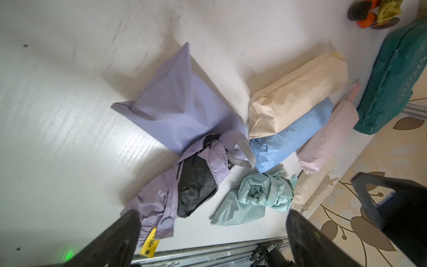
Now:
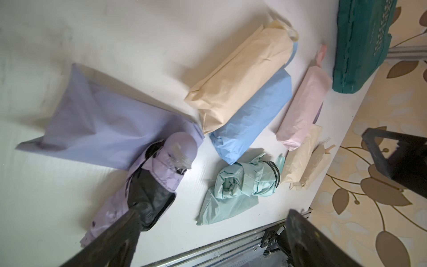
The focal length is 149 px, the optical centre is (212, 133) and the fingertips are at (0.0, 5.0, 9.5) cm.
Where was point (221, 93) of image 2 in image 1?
[286, 104]
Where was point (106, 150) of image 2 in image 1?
[178, 130]
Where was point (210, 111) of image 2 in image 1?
[271, 119]
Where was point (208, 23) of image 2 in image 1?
[282, 41]
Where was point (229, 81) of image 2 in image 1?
[294, 95]
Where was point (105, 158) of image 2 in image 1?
[171, 138]
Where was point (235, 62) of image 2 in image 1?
[301, 79]
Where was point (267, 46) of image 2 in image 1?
[330, 73]
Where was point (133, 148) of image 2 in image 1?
[193, 135]
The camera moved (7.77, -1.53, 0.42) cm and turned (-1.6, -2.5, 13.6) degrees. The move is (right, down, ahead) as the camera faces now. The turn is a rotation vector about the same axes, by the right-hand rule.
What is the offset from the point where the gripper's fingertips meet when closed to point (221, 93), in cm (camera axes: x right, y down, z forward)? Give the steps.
Match in image 1: (286, 104)
Lens distortion: small
Without the rotation = (286, 104) rotated by (1.6, 2.5, -13.6) degrees = (285, 81)
Shift in x = 285 - 221 = 64 px
Pixels from centre = 285 - 212 = 73 px
Depth = (focal length * move right - pixels from centre * move ahead) / shift = (149 * 7.77 - 73 * 0.42) / 64 = (1157.73 - 30.66) / 64 = 1127.07 / 64 = 17.6 cm
Right of the camera: about 1.1 cm
Down from the camera: about -4.5 cm
Offset = (right, down, depth) - fingertips = (1.1, -4.5, 17.6) - (0.0, 5.0, 9.5) = (1.1, -9.5, 8.1) cm
Would closing now pinch that exact spot? no
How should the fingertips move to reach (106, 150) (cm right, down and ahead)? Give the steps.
Match in image 1: (178, 130)
Lens distortion: small
Without the rotation = (178, 130) rotated by (1.6, 2.5, -13.6) degrees = (184, 133)
Shift in x = 184 - 106 = 78 px
Pixels from centre = 184 - 212 = -28 px
Depth = (focal length * move right - pixels from centre * move ahead) / shift = (149 * 7.77 - (-28) * 0.42) / 78 = (1157.73 - (-11.76)) / 78 = 1169.49 / 78 = 15.0 cm
Right of the camera = (x - centre x) * depth / focal length = (106 - 212) * 15.0 / 149 = -10.7 cm
Down from the camera = (y - centre y) * depth / focal length = (150 - 133) * 15.0 / 149 = 1.7 cm
Offset = (right, down, depth) - fingertips = (-10.7, 1.7, 15.0) - (0.0, 5.0, 9.5) = (-10.7, -3.3, 5.5) cm
Would closing now pinch that exact spot? no
